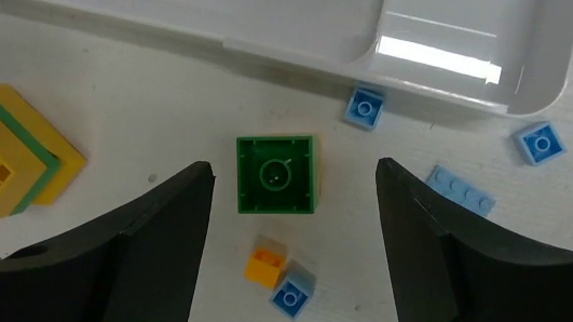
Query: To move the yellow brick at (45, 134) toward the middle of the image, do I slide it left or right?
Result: right
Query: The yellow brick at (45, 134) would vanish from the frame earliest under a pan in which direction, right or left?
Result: right
